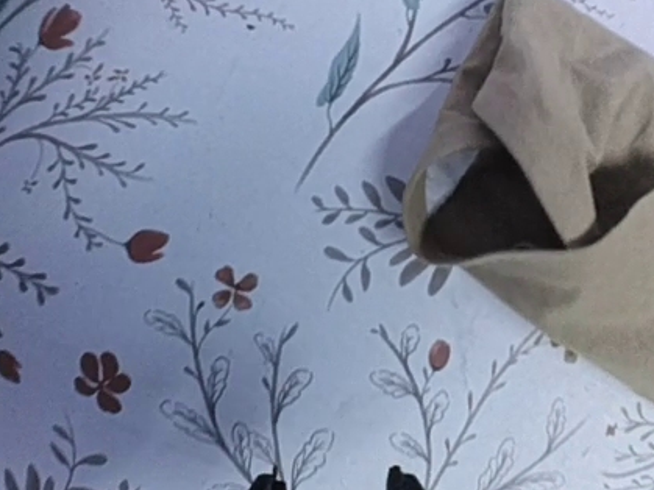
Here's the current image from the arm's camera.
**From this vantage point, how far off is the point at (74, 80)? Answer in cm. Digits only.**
14

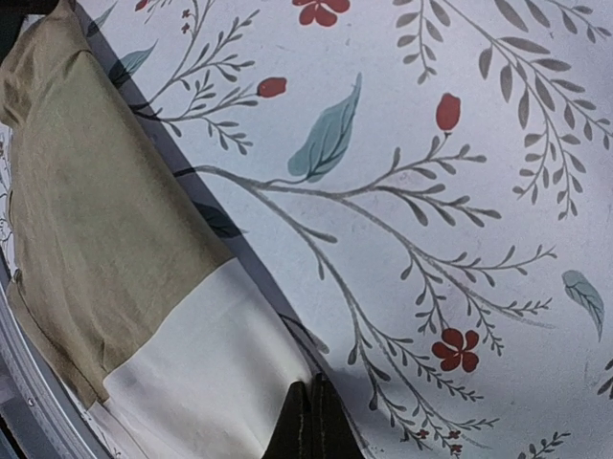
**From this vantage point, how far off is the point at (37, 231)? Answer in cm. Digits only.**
14

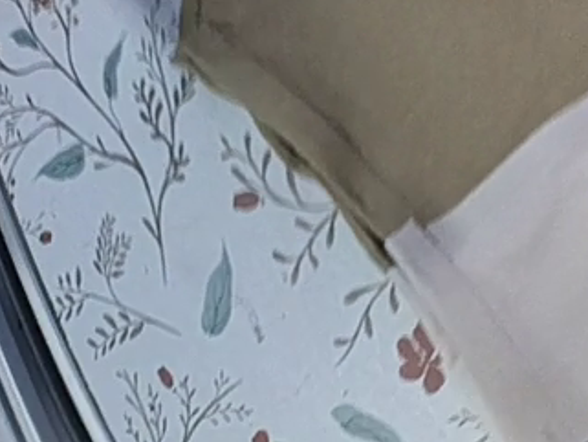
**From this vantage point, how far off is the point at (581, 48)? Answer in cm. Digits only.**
16

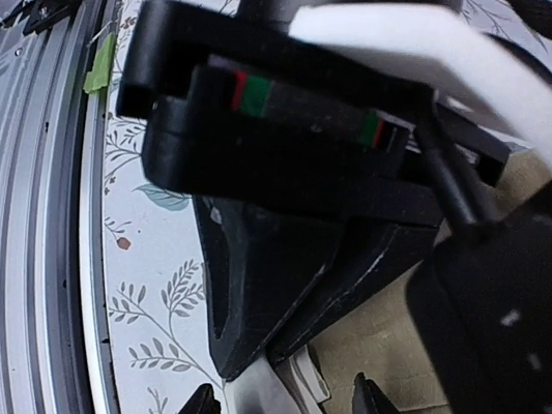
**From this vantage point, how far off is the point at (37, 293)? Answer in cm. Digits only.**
16

